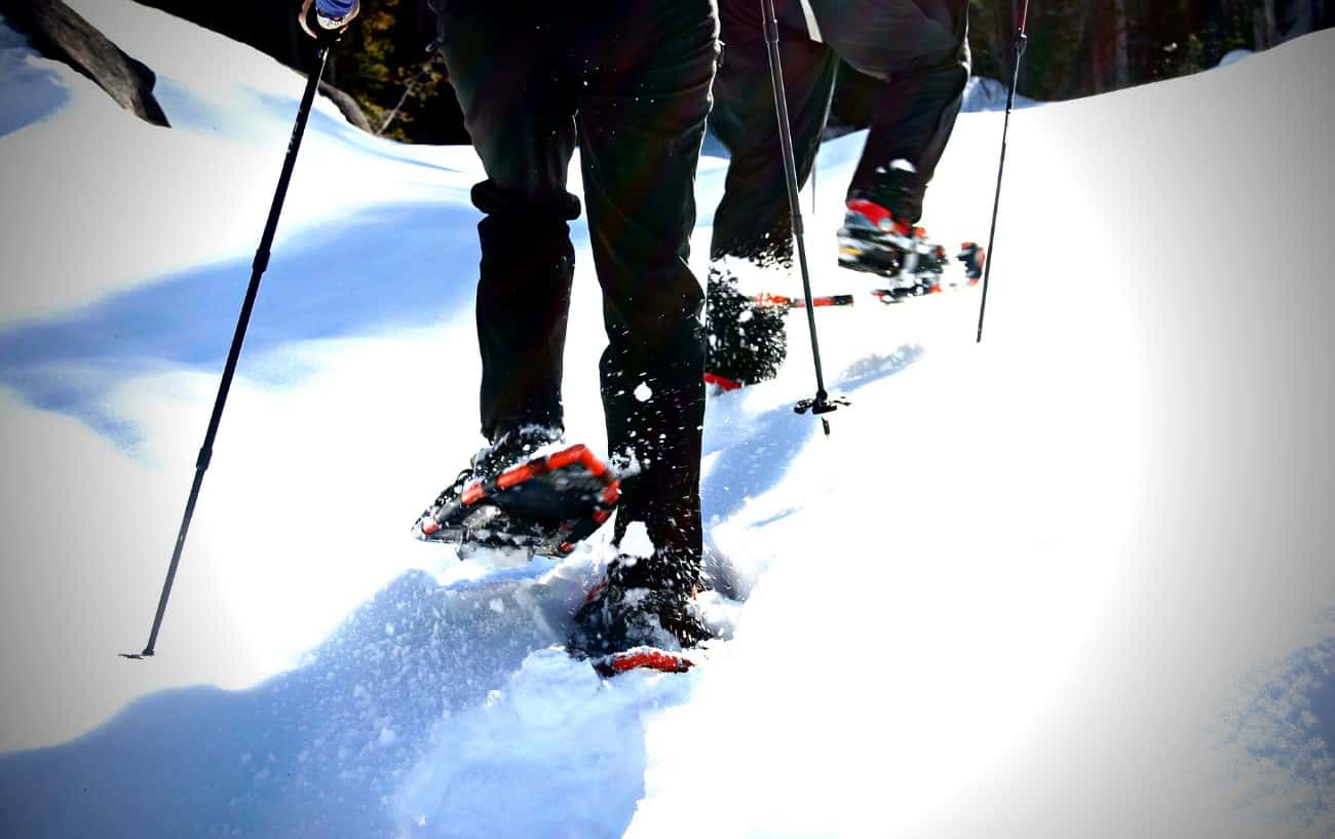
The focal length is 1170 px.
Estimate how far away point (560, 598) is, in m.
1.997
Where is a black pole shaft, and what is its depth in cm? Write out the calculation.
Pixel: (238, 338)
Edge pixels: (147, 653), (323, 44)
Size in pixels = sqrt((323 - 147)^2 + (653 - 44)^2) = 634 px
Actual size ≈ 105.4 cm
Depth = focal length * actual size / size in pixels = 1170 * 105.4 / 634 = 194.5 cm
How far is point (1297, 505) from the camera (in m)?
1.683
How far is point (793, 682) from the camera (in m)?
1.563
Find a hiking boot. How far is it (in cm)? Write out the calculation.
Pixel: (636, 617)
Edge pixels: (575, 616), (702, 622)
Size in pixels = sqrt((702 - 575)^2 + (622 - 616)^2) = 127 px
Actual size ≈ 19.5 cm
Depth = focal length * actual size / size in pixels = 1170 * 19.5 / 127 = 179.6 cm
